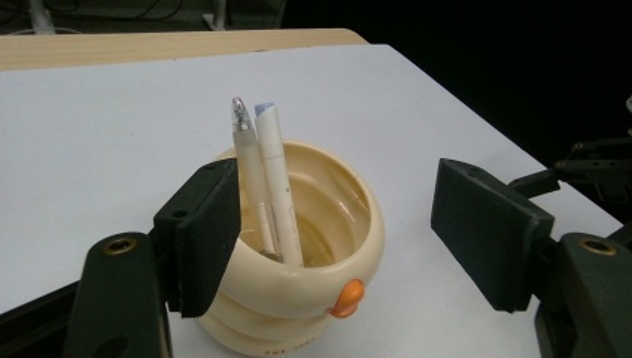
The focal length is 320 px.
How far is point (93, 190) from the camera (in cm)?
23.7
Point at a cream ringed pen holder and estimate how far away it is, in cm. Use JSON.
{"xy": [279, 302], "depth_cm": 13.6}
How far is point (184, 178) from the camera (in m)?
0.27
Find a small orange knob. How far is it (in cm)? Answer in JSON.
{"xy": [352, 294], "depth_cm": 14.3}
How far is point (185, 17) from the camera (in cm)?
178.4
